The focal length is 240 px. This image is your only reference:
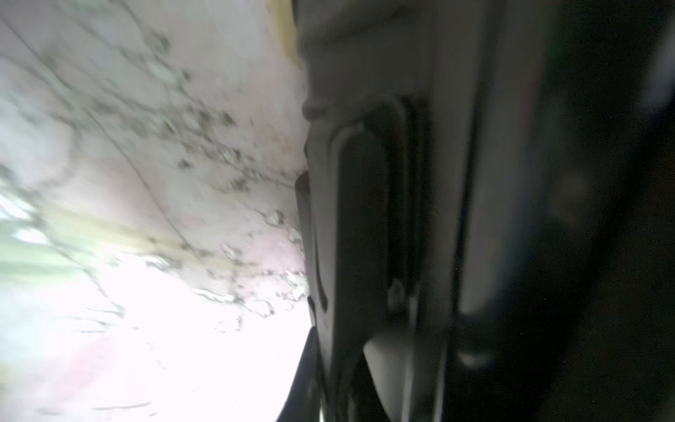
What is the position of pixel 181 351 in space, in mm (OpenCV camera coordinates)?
(-77, 68, 118)

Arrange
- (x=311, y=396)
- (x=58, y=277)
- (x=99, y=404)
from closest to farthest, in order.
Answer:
(x=311, y=396) < (x=58, y=277) < (x=99, y=404)

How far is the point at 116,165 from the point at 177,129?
0.91 inches

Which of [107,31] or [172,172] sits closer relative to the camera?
[107,31]

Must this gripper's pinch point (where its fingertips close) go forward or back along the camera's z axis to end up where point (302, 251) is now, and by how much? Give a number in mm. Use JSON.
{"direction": "forward", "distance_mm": 45}

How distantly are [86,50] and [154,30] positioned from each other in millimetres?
20

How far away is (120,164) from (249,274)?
0.07 metres

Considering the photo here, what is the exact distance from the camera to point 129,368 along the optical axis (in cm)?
10.8

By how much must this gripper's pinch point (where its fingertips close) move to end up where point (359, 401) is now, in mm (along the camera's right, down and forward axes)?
(6, -3, -34)

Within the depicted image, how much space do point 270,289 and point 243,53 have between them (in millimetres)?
110

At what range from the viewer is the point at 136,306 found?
0.10m

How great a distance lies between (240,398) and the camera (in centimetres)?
15.0

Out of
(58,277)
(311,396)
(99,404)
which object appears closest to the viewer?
(311,396)

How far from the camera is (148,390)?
0.12m

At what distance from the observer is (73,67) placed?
0.233 ft

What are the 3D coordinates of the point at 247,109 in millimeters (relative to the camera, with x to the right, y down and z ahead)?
(-37, -39, 100)

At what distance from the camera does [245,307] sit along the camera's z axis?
131mm

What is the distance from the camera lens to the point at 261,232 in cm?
12.2

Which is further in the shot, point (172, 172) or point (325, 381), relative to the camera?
point (172, 172)

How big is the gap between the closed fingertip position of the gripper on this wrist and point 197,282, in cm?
6.9

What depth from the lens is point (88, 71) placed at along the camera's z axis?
73mm

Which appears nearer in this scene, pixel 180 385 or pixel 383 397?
pixel 383 397

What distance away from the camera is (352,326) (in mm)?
66

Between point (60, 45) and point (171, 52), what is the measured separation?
27 mm

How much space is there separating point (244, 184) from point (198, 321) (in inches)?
2.75

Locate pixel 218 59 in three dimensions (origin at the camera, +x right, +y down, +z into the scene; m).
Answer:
(-0.044, -0.052, 0.089)

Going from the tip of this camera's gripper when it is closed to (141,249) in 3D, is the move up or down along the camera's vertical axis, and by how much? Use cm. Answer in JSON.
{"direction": "up", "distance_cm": 3.4}
